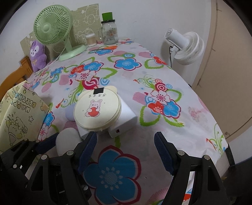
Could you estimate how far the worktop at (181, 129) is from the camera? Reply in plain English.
0.137 m, roughly.
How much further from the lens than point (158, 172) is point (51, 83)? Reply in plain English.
Looks like 0.153 m.
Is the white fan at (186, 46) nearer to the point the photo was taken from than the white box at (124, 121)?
No.
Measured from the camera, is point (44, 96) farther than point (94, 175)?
Yes.
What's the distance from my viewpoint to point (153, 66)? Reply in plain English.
It's about 0.258 m away.
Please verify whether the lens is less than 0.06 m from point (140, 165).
No.
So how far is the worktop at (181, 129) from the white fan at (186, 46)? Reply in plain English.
0.621 m
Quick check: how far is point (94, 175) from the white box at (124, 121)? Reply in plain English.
Estimated: 0.089 m.
